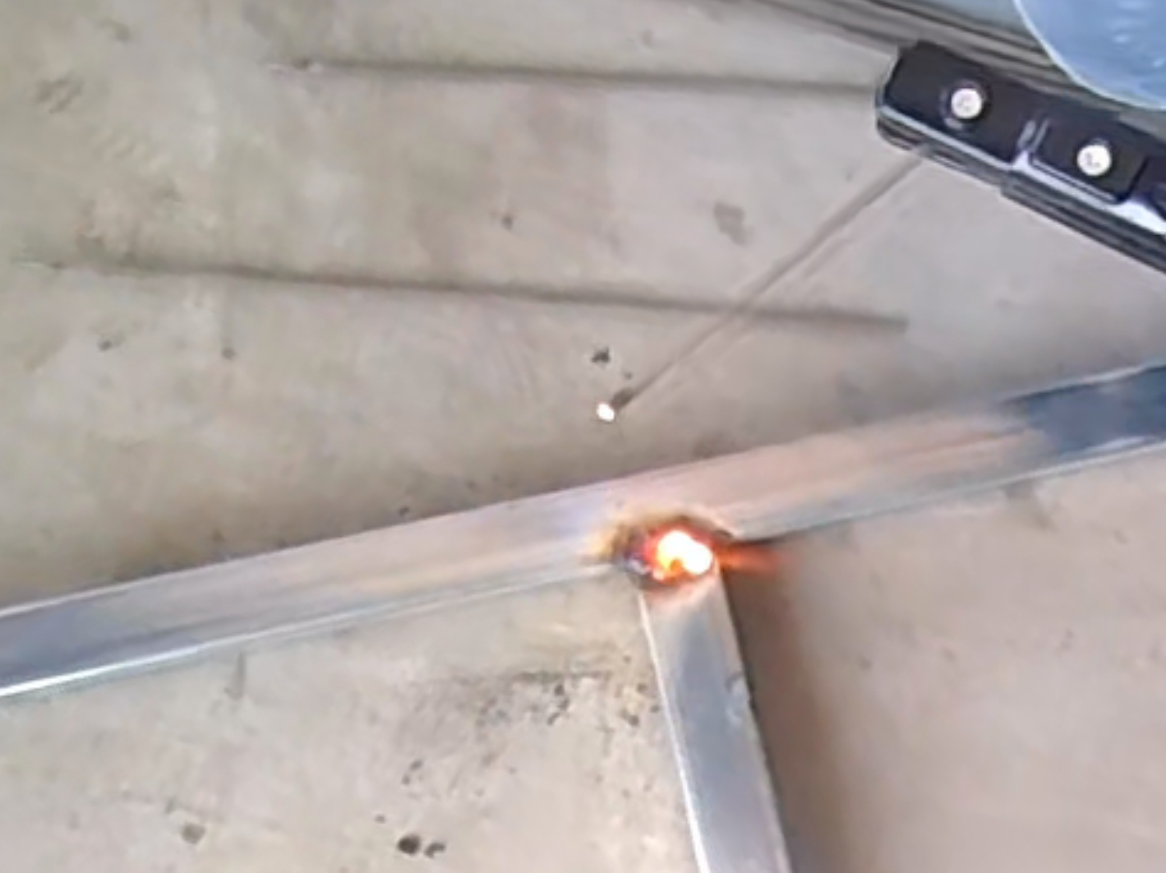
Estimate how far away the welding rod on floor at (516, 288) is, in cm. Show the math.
Edge pixels: (26, 255), (906, 322)
Physical size ≈ 29.3 cm
Apparent size = sqrt((906 - 26)^2 + (322 - 255)^2) = 883 px
Focal length ≈ 1390 px
Distance from the camera = focal length * physical size / apparent size = 1390 * 29.3 / 883 = 46.1 cm
